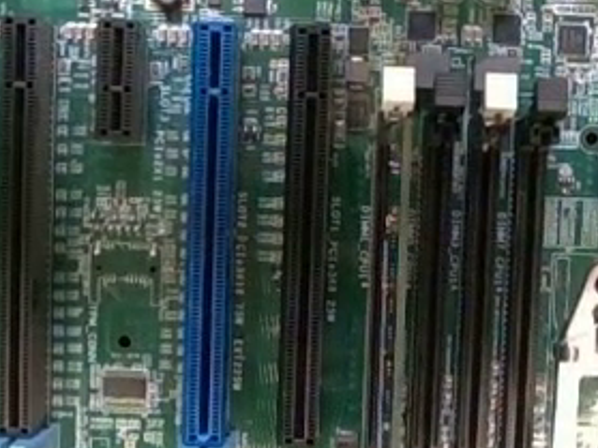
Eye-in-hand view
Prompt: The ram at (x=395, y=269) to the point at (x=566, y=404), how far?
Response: 49 mm

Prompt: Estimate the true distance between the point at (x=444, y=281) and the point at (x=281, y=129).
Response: 49 mm

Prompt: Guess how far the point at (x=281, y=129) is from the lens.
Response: 188 mm

